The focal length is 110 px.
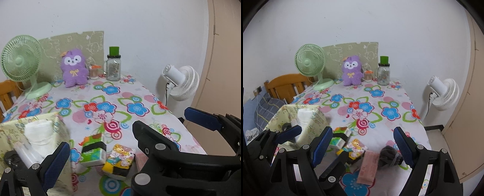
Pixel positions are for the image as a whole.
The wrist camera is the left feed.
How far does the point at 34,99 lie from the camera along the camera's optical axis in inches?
17.07

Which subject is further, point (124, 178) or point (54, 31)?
point (54, 31)

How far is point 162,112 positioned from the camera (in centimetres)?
39.4

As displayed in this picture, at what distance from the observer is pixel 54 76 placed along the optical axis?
61.1 centimetres

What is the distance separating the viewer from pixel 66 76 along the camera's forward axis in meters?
0.521

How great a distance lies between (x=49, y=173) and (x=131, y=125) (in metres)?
0.285

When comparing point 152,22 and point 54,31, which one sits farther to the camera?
point 152,22

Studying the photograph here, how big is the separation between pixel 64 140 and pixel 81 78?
401 mm

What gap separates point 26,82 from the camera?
53.9 cm

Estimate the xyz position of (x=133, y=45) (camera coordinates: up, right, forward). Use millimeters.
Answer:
(350, 88, 696)

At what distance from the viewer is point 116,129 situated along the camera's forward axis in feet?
1.015

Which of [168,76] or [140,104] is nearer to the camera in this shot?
[140,104]

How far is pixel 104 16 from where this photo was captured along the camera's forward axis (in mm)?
541

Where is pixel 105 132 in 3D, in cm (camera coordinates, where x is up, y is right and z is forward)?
(-9.5, -4.2, 30.2)

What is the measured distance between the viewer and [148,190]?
0.117 feet

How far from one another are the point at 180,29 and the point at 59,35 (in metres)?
0.891

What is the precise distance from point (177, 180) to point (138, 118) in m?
0.326

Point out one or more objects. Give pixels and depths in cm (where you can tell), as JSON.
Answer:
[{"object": "green desk fan", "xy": [20, 62]}, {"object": "green lid", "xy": [114, 51], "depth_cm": 54.5}, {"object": "white floor fan", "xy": [182, 82], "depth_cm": 71.9}, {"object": "fabric box", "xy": [2, 130]}, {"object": "yellow cartoon pack", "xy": [120, 160], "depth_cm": 20.6}, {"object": "purple plush", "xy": [74, 68], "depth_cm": 52.4}]
